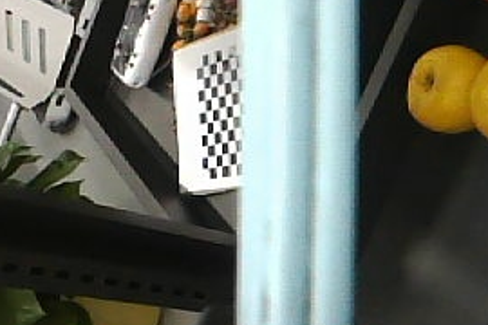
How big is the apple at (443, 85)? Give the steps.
True size ≈ 7.7 cm
Opposite edges: (436, 131), (450, 45)
Size in the image = √((450 − 436)² + (131 − 45)²) = 87 px
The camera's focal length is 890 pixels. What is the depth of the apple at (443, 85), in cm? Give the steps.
Depth = focal length × true size ÷ size in the image = 890 × 7.7 ÷ 87 = 78.8 cm
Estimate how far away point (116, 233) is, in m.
0.869
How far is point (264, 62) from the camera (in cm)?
8.5
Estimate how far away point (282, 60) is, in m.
0.084
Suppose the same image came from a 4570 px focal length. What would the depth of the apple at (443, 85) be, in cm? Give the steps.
Depth = focal length × true size ÷ size in the image = 4570 × 7.7 ÷ 87 = 404.5 cm
